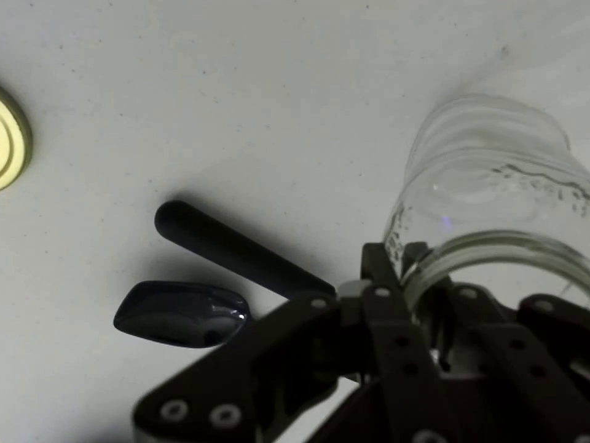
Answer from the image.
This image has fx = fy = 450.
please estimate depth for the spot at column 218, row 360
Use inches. That's 3.9 inches.
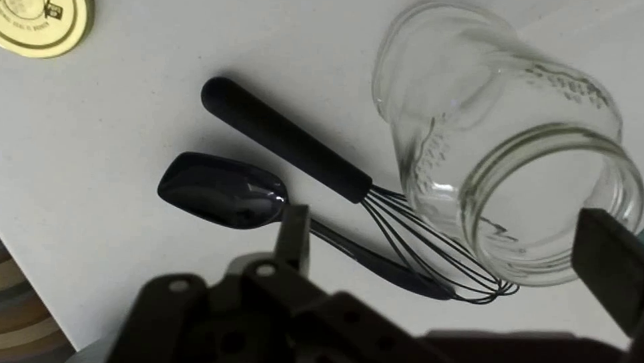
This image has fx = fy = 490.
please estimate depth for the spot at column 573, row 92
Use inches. That's 6.6 inches.
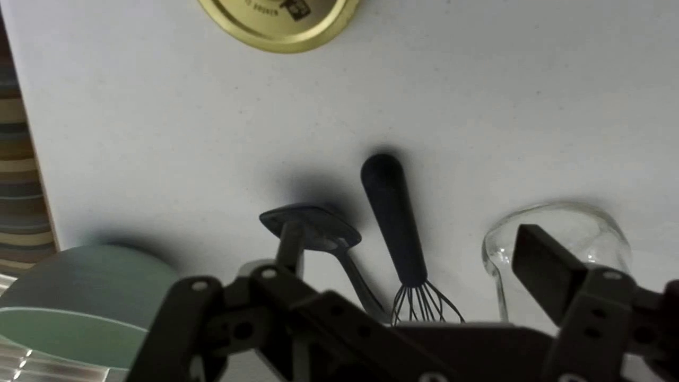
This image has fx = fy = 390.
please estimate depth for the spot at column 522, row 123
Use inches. That's 8.0 inches.
